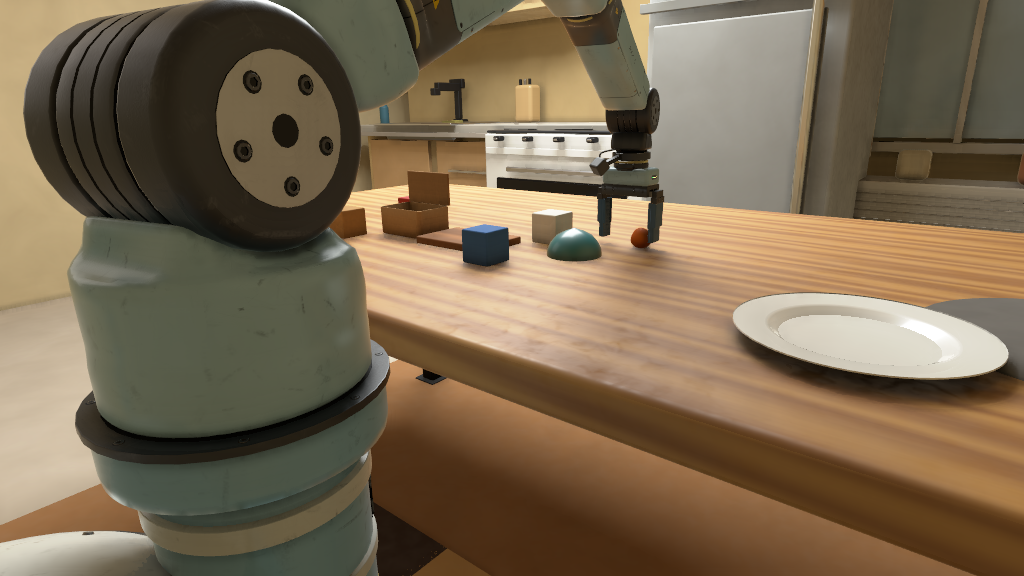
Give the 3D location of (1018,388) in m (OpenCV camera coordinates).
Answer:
(0.469, 0.093, 0.547)

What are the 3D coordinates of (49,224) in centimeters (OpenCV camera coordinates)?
(-267.3, -36.7, 341.0)

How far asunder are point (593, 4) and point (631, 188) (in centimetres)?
38.5

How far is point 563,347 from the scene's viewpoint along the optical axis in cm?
66.3

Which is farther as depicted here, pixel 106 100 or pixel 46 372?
pixel 46 372

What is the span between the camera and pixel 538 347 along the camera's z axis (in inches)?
26.17

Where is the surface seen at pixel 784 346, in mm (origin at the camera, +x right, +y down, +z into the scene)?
(282, 61, 611)

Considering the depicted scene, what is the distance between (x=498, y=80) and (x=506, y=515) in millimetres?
3485

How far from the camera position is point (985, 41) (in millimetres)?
2718

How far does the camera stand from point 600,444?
6.053 feet

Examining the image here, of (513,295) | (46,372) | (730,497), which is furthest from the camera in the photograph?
(46,372)

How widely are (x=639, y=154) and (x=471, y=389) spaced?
4.526 ft

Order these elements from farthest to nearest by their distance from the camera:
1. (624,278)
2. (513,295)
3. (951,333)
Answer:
(624,278), (513,295), (951,333)

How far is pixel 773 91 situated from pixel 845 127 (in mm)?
349

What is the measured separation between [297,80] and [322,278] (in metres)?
0.109

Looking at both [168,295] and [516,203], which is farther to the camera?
[516,203]

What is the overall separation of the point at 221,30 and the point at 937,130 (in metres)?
3.510

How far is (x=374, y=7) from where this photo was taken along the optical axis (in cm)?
38.8

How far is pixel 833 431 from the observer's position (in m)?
0.482

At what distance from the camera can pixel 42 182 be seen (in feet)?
11.000

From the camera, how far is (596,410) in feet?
1.909

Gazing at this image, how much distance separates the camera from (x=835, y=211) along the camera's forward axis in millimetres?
2551

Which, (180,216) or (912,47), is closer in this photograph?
(180,216)
